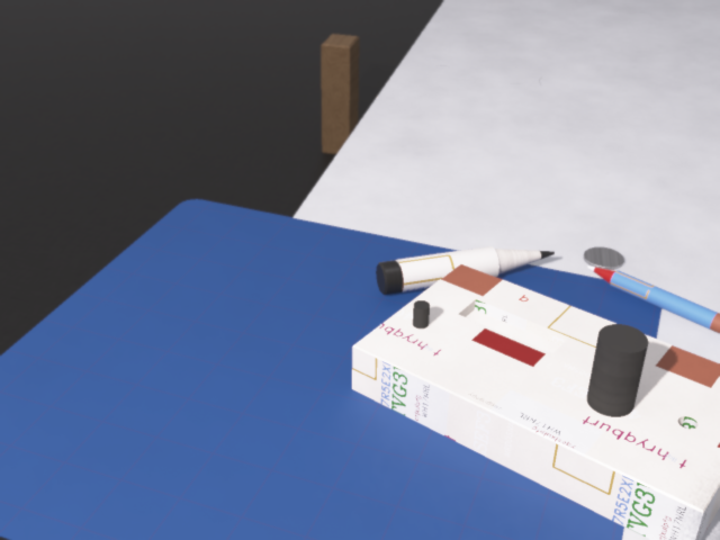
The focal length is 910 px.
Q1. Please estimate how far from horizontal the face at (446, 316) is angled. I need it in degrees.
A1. roughly 0°

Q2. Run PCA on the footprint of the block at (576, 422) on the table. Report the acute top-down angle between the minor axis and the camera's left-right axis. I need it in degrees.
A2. roughly 53°

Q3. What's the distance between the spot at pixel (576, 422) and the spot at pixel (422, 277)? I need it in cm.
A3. roughly 13 centimeters

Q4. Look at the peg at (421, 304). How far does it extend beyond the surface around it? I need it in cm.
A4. roughly 1 centimeter

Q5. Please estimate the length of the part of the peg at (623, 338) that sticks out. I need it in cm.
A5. roughly 3 centimeters

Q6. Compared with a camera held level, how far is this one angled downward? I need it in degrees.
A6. roughly 32°

